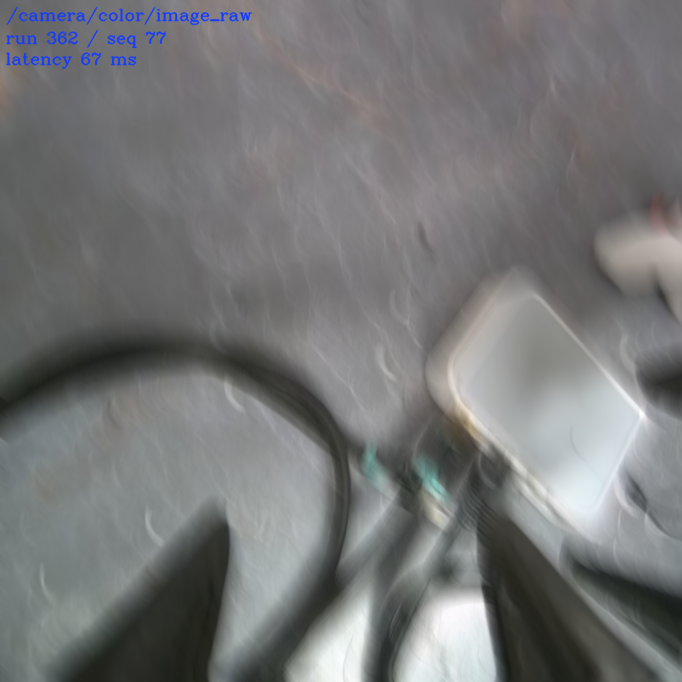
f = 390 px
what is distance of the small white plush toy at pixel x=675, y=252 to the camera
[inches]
8.5 inches
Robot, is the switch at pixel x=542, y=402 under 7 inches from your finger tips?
yes
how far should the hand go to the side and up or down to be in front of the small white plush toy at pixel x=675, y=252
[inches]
7.1 inches to the right, 0.8 inches up
